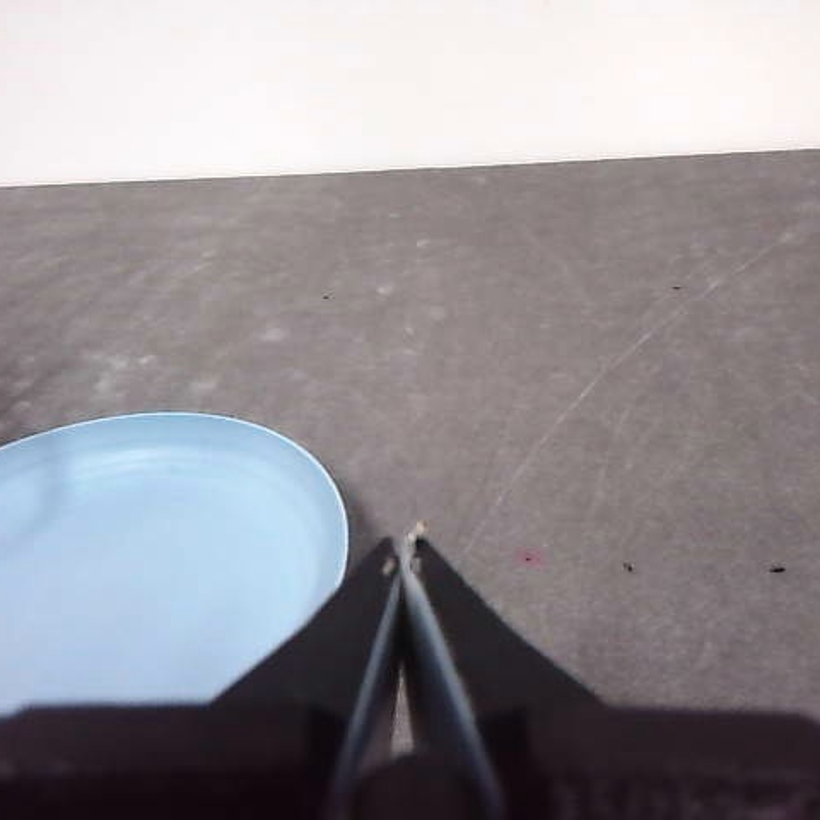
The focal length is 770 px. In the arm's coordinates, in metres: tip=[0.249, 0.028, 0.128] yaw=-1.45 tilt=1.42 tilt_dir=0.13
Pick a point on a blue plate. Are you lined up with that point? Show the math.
Blue plate: pixel (128, 556)
Where the gripper would land if lowered straight down: below the picture
Error right in the picture ≈ -0.116 m
Error up in the picture ≈ 0.139 m
Picture right, in the arm's axes = (cos(yaw), sin(yaw)) = (cos(-1.45), sin(-1.45)) = (0.121, -0.993)
Picture up, in the arm's axes = (-sin(yaw), cos(yaw)) = (0.993, 0.121)
Move = error right * picture right + error up * picture up = -0.116 * (0.121, -0.993) + 0.139 * (0.993, 0.121) = (0.124, 0.132) m
Target = tip + move = (0.249, 0.028) + (0.124, 0.132) = (0.373, 0.160) m
Length of the move = sqrt(0.124^2 + 0.132^2) = 0.181 m
Lined up (within 0.02 m)? 0.181 >= 0.02, so no
